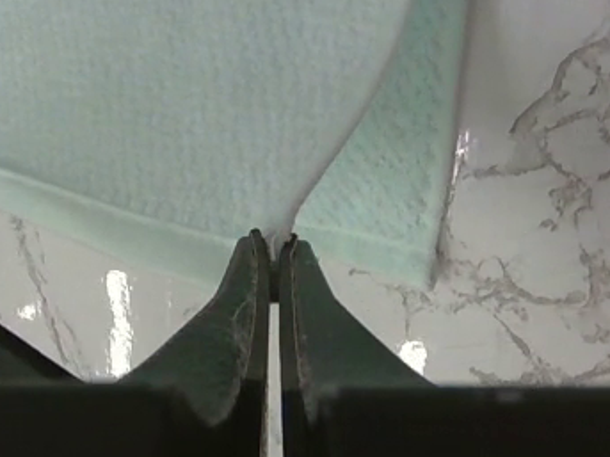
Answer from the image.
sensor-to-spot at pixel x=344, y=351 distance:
8.9cm.
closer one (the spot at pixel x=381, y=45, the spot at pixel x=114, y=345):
The spot at pixel x=381, y=45.
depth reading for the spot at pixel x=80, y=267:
31.8cm.
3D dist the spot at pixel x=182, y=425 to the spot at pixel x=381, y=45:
16.4cm.
